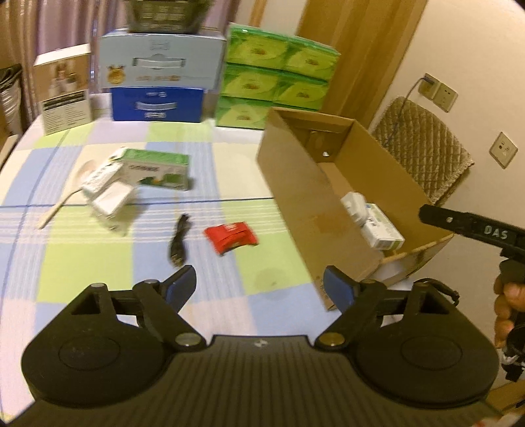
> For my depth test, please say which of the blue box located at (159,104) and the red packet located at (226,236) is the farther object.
The blue box.
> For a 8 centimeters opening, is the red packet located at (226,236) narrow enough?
Yes.
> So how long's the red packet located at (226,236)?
Around 6.3 centimeters.
